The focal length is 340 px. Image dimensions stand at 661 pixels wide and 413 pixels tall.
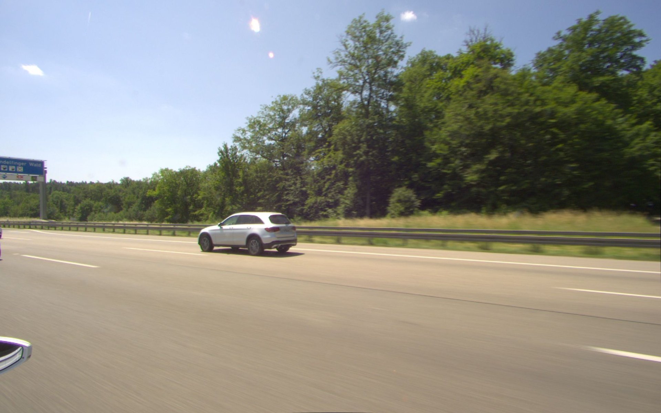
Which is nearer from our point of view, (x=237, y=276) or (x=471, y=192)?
(x=237, y=276)

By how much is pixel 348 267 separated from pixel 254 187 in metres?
63.9

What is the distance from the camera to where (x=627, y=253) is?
14555 millimetres

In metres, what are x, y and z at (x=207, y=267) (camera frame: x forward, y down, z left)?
(10.07, 1.58, 3.69)

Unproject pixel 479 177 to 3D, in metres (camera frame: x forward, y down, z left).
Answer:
(30.23, -3.04, -13.23)

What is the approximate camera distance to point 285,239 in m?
12.3

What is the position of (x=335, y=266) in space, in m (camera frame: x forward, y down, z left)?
(10.55, 1.61, -0.13)

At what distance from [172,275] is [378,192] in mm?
34535

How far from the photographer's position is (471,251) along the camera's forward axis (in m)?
15.1

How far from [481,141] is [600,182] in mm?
10106

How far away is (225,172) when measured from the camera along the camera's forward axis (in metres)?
73.0

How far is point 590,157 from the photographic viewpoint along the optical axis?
94.5 feet

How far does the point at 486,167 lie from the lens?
97.0 ft

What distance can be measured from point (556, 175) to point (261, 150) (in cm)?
4709

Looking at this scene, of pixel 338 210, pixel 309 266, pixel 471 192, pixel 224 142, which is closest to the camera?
pixel 309 266

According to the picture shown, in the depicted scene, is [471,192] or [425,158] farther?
[425,158]

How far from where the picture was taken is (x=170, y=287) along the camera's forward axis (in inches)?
283

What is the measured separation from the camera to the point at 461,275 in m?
8.95

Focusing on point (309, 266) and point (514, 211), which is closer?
point (309, 266)

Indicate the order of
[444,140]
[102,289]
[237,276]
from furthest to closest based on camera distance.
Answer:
[444,140] > [237,276] > [102,289]

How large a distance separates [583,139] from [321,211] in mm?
32150

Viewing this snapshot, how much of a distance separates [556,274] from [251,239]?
10.0 meters

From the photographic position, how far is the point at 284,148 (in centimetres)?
5803
